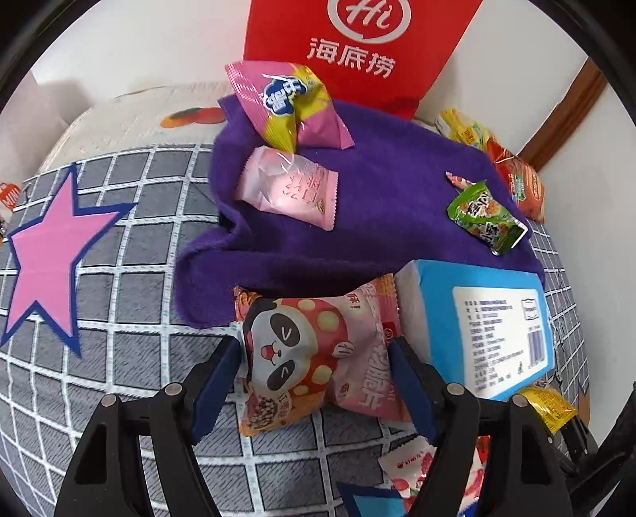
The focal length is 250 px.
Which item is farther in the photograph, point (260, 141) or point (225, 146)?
point (260, 141)

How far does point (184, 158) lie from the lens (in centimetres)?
17.3

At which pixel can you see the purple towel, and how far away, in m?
[382,223], 0.193 m

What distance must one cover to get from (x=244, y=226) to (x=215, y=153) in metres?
0.07

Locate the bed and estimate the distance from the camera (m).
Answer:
(119, 286), 0.123 m

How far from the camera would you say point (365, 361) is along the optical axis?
0.345 ft

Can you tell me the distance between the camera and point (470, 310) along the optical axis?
0.356 feet

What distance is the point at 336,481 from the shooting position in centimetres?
10.7

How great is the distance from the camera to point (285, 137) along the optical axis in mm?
179

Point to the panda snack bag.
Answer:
(310, 354)

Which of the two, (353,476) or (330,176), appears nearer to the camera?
(353,476)

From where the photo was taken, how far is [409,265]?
4.68 inches

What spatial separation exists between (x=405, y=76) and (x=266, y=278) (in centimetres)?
27.7

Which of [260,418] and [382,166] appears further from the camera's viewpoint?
[382,166]

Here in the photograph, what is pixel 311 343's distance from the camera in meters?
0.10

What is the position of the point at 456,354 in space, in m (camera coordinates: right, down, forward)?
(0.067, 0.037, 0.097)

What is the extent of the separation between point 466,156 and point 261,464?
1.302 feet

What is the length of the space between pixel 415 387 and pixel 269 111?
20.6 centimetres

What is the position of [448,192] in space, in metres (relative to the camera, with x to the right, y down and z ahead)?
(0.157, -0.098, 0.243)

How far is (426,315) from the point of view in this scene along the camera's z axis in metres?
0.10
